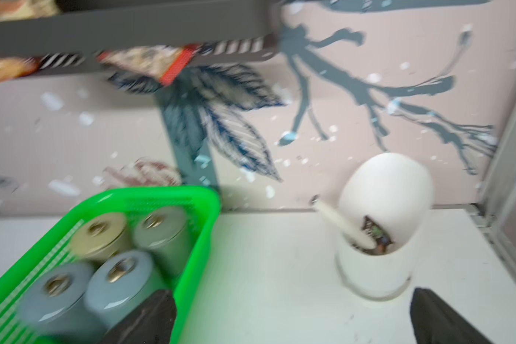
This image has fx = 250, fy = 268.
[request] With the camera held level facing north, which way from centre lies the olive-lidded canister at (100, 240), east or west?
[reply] west
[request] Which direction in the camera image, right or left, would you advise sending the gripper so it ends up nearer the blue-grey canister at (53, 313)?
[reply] left
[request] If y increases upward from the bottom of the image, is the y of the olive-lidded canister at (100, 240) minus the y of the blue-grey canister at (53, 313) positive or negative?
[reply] positive
